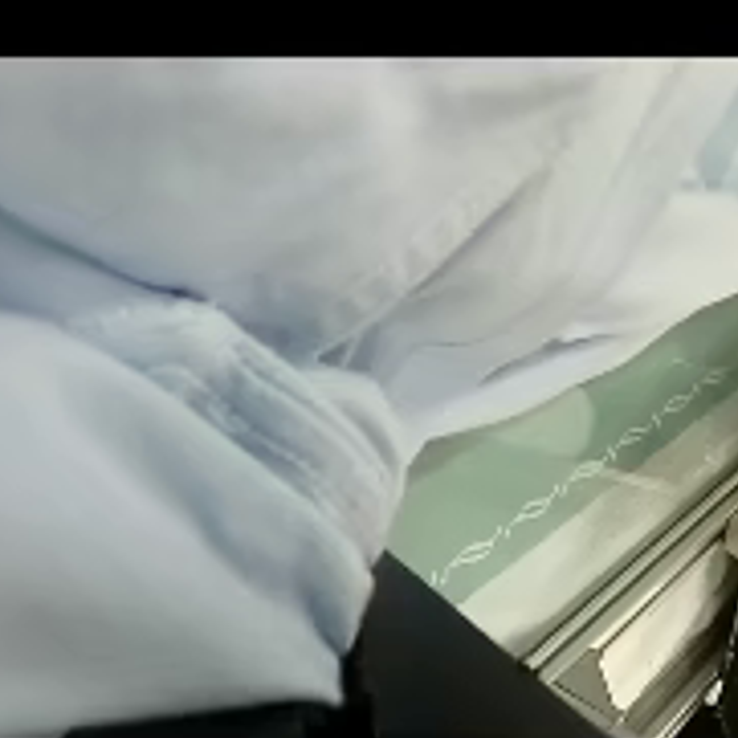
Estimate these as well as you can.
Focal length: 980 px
Does the surface at 731,601 or the surface at 430,528 sit farther from the camera?
A: the surface at 731,601
B: the surface at 430,528
A
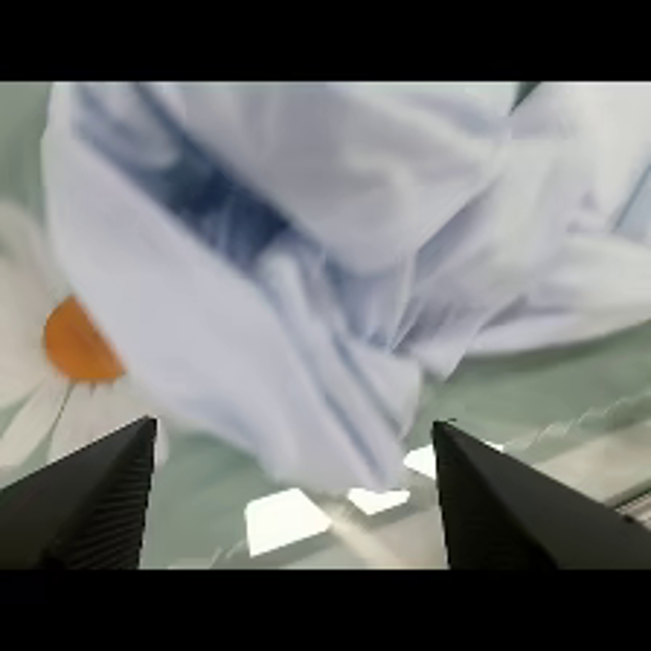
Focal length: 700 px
Does the surface at 478,187 or the surface at 62,225 sit farther from the camera?
A: the surface at 478,187
B: the surface at 62,225
A
